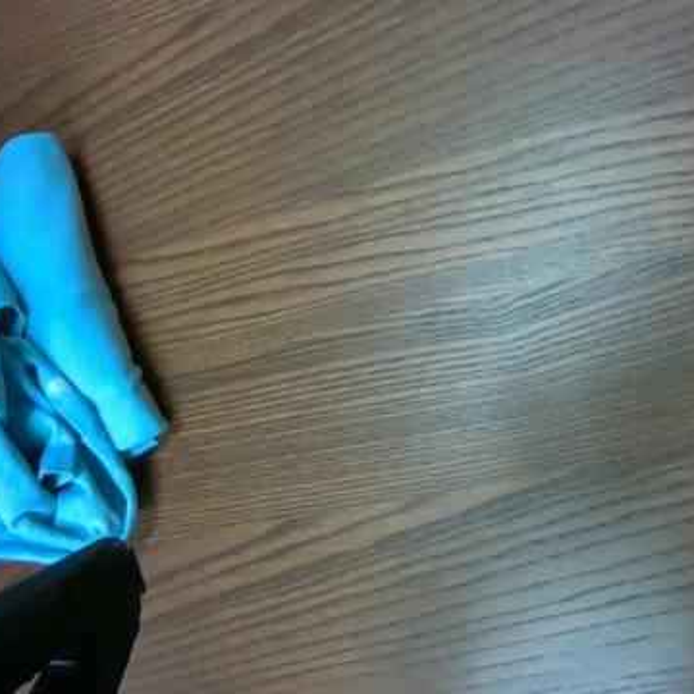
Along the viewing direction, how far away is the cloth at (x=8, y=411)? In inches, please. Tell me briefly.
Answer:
The camera is 12.4 inches from the cloth at (x=8, y=411).
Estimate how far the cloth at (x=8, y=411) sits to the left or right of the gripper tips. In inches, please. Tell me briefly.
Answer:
8.5 inches to the left or so.
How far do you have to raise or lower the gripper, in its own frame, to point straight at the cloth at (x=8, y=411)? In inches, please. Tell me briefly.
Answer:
You'd move 3.5 inches down.
